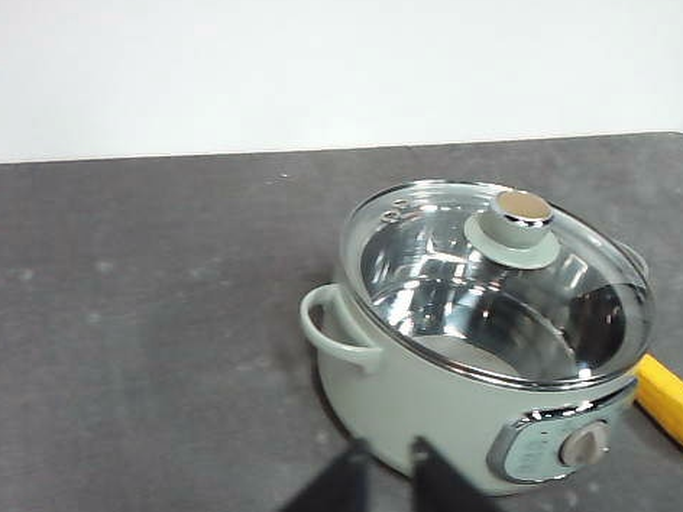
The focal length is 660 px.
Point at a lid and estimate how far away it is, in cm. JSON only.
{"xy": [541, 285], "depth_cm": 56.4}
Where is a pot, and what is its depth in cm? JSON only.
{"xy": [484, 331], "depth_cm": 60.1}
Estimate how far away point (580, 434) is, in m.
0.433
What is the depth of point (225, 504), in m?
0.461
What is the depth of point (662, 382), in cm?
58.9
